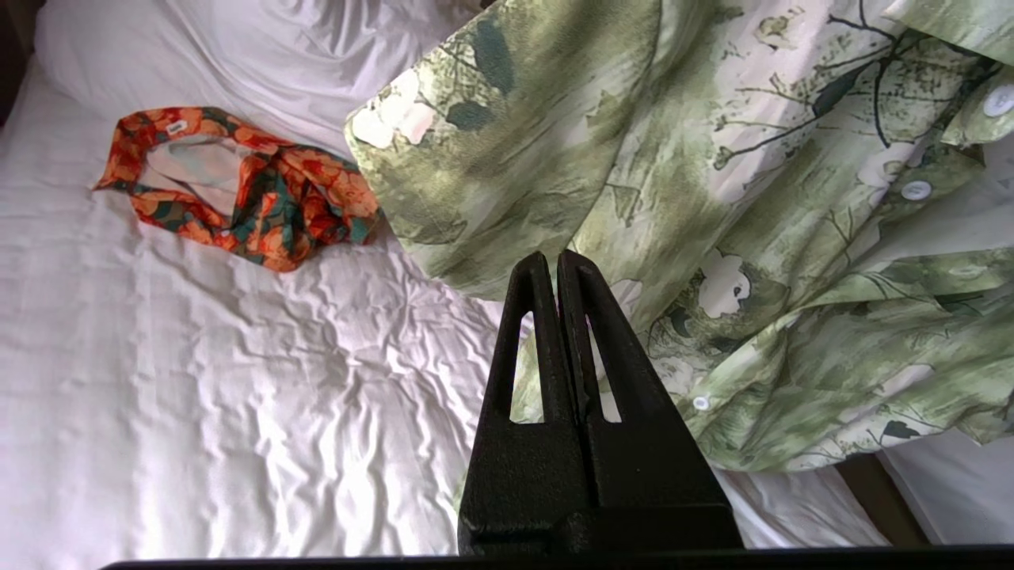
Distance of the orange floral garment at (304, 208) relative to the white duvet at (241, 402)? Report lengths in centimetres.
31.6cm

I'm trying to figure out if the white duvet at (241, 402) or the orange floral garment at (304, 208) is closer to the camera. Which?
The white duvet sits closer.

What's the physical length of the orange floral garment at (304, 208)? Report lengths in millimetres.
I'd guess 450mm.

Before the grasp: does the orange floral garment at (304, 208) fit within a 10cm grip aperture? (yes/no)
No.

